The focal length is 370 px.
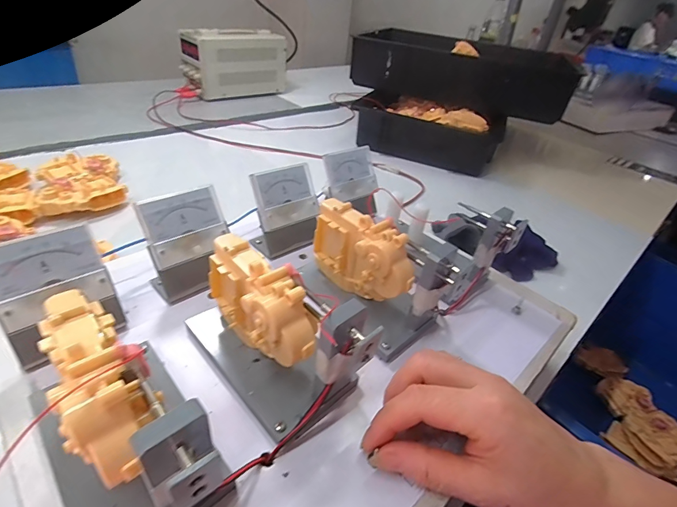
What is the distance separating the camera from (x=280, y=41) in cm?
102.7

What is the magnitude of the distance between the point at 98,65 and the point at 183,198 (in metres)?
2.14

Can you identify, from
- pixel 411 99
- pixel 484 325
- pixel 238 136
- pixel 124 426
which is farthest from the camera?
pixel 411 99

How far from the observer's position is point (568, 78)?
2.479 ft

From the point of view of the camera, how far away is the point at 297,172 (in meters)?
0.38

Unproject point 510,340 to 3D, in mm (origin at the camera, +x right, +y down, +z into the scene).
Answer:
(151, 76, 324)

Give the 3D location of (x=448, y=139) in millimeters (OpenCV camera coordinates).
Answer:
(226, -234, 758)

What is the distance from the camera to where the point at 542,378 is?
1.271 ft

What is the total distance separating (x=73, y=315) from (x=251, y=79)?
1.01 metres

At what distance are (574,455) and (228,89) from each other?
3.531ft

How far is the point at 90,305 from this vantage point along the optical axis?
0.20m

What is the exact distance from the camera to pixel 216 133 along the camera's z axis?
0.80 meters

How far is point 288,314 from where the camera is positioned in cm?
21.6

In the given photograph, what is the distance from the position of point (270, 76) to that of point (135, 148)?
0.52m

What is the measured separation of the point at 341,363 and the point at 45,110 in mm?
1167

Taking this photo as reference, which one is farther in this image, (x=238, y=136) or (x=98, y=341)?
(x=238, y=136)

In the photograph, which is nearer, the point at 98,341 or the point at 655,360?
the point at 98,341

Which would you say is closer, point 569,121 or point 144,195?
point 144,195

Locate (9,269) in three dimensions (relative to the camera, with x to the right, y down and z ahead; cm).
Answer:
(-20.7, 1.0, 23.3)

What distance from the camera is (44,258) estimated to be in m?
0.24

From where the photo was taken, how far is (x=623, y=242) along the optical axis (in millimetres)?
667

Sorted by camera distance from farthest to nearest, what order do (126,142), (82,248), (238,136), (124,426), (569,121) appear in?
(569,121), (238,136), (126,142), (82,248), (124,426)

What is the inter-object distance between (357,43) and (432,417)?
837 mm
